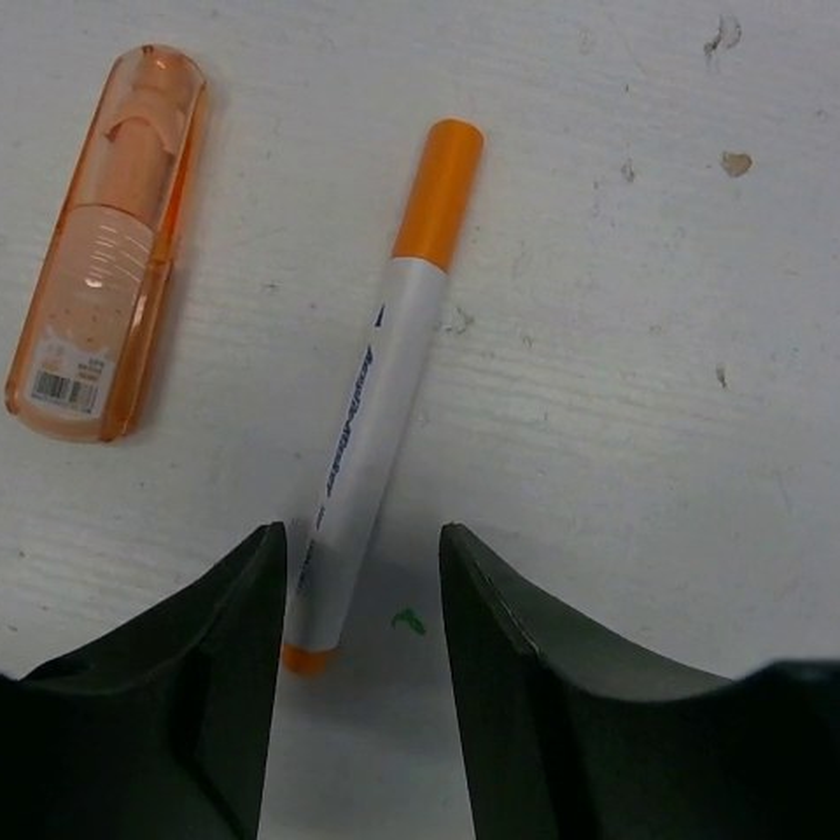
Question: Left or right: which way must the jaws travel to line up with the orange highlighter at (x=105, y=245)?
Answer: left

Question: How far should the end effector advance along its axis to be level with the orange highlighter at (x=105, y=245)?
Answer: about 37 mm

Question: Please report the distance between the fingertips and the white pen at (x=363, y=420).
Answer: about 20 mm

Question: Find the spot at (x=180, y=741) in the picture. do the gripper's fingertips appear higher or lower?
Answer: higher

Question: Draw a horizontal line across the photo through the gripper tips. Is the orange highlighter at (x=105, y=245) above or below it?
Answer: above

